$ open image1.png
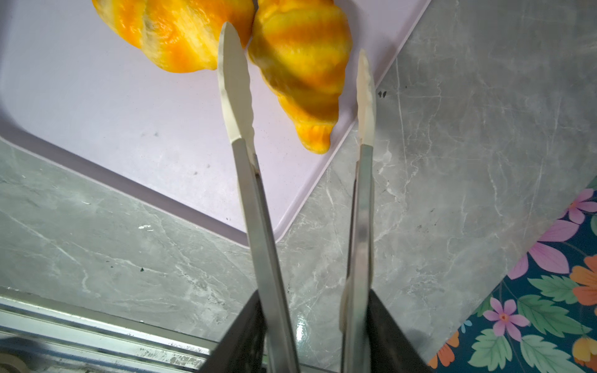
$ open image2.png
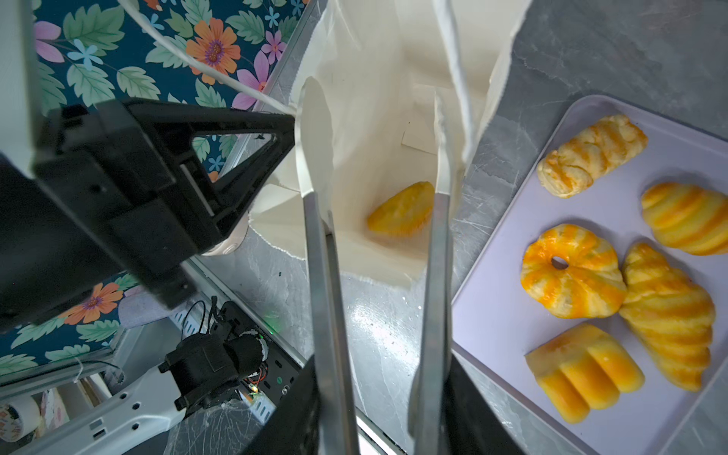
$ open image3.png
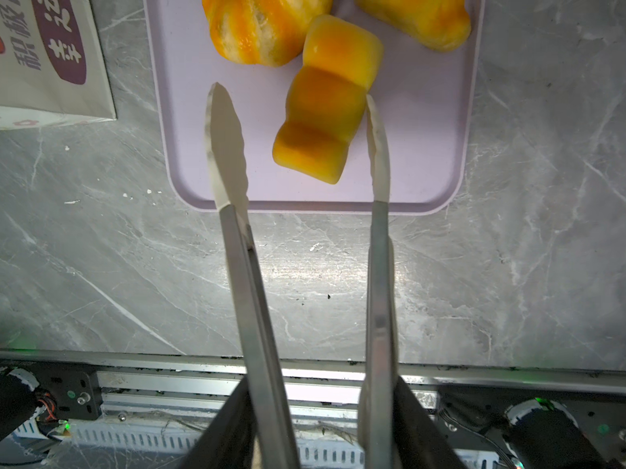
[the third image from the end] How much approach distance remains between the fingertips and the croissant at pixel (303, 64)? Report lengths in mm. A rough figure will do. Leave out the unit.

108

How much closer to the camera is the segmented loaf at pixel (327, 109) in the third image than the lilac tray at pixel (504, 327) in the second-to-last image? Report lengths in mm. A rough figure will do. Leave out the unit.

184

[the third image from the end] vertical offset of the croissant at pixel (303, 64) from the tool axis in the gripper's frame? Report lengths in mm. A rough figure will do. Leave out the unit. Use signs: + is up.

+89

